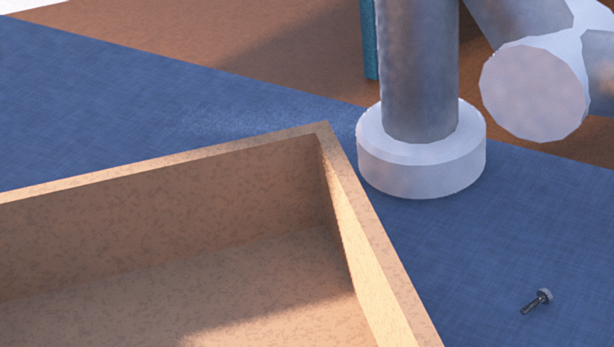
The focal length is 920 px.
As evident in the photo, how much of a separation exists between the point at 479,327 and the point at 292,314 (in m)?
0.106

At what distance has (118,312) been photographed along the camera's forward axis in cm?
54.3

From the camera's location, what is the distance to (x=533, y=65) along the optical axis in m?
0.530

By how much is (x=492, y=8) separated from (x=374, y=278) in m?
0.178

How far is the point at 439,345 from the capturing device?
1.322 feet

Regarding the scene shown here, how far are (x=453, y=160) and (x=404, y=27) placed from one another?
0.094 meters

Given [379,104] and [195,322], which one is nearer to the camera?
[195,322]

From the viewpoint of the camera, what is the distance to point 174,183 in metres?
0.542

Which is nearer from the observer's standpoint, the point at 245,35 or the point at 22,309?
the point at 22,309

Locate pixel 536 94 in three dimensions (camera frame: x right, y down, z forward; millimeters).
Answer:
(135, -47, 541)

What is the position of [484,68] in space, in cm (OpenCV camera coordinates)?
(10.6, -6.3, 55.1)

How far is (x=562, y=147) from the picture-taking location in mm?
2035

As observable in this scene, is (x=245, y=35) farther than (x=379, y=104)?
Yes

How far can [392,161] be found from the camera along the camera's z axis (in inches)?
23.17

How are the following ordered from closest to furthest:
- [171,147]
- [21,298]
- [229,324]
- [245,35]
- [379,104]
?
[229,324] < [21,298] < [379,104] < [171,147] < [245,35]

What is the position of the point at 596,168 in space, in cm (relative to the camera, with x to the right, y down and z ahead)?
(19.3, -0.3, 61.3)

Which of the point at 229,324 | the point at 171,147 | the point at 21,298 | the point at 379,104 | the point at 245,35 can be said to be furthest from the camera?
the point at 245,35

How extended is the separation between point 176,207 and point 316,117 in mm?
179

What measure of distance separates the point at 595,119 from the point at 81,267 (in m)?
1.754

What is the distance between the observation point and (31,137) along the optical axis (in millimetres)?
713

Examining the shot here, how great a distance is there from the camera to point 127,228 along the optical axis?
55.2 cm

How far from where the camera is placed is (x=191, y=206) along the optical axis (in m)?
0.554
